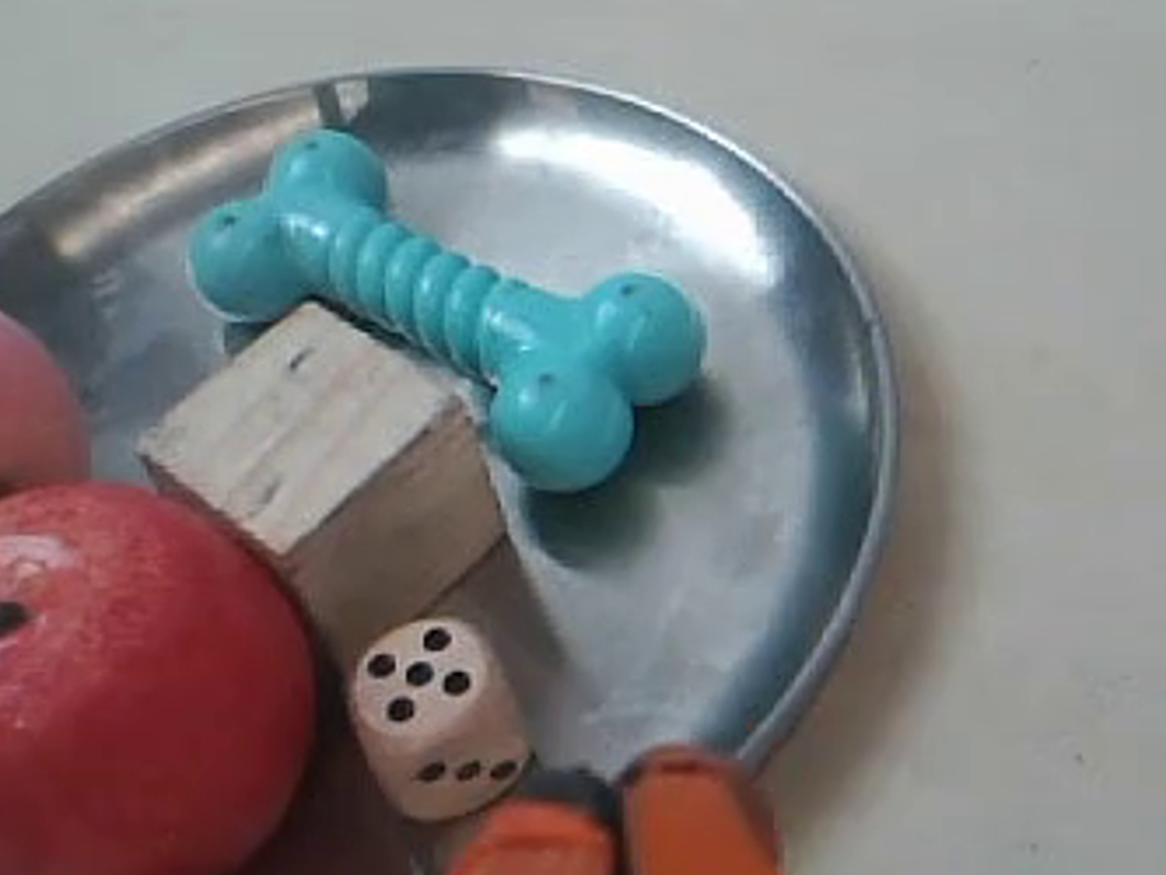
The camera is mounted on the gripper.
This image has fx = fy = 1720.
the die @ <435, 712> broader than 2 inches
no
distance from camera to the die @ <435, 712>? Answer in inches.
12.8
